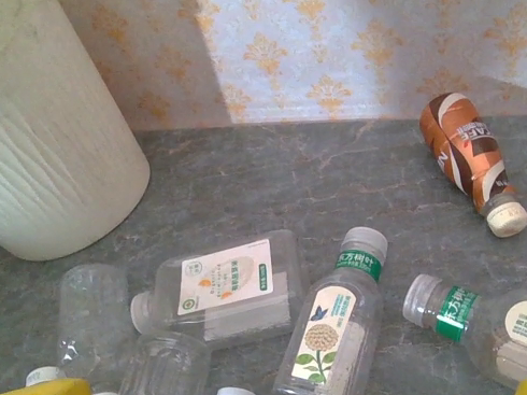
**In the camera image, is it false that the white label at pixel x=236, y=274 isn't on the green label at pixel x=359, y=259's left? Format: JSON**
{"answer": "yes"}

**To check whether a tray fits between them, you run a ruler from the white label at pixel x=236, y=274 toward the green label at pixel x=359, y=259. Which way in the picture does it point, left or right? Format: JSON**
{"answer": "right"}

